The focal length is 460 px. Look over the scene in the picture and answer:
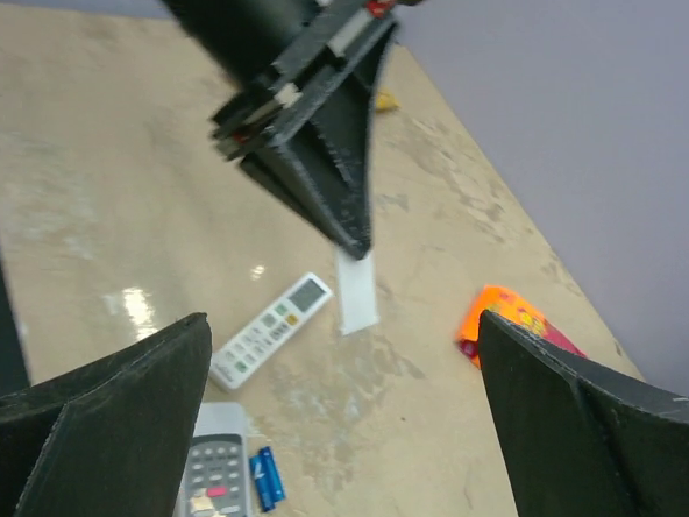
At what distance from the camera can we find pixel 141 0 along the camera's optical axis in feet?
2.011

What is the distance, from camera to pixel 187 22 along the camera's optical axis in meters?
0.201

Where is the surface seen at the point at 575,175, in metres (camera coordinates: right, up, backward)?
(0.348, 0.125, -0.685)

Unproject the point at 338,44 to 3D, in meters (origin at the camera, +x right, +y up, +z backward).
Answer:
(-0.003, 0.095, -0.205)

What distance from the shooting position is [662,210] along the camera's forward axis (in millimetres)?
602

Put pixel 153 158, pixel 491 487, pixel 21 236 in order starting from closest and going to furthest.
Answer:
1. pixel 21 236
2. pixel 491 487
3. pixel 153 158

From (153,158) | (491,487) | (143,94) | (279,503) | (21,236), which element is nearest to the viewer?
(279,503)

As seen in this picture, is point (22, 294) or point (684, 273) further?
point (684, 273)

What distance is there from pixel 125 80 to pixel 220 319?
0.321 metres

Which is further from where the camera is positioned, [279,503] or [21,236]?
[21,236]

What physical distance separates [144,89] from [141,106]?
1.23 inches

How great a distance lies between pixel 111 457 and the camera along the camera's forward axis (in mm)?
85

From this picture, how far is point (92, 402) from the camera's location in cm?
8.0

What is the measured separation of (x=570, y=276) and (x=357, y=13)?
62.6 cm

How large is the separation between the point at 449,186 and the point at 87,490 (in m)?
0.672

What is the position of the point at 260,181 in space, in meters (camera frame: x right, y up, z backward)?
(-0.044, 0.040, -0.238)

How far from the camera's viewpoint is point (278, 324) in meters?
0.432

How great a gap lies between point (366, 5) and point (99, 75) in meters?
0.442

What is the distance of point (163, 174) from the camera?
49.2cm

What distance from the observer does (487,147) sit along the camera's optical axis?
0.796 m

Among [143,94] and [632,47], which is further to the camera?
[632,47]

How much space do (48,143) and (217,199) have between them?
0.170 metres

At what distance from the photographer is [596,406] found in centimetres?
7.7
